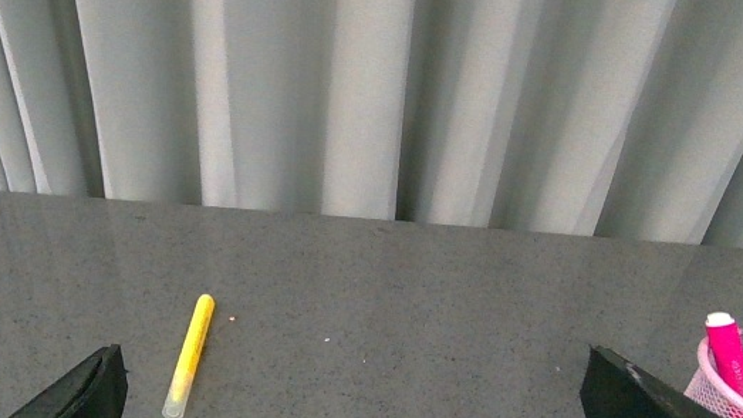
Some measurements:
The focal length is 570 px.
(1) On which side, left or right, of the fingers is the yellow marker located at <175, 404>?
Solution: left
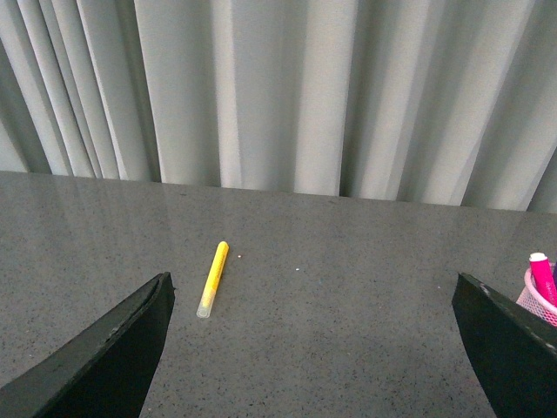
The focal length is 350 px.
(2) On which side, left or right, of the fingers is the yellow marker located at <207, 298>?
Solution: left
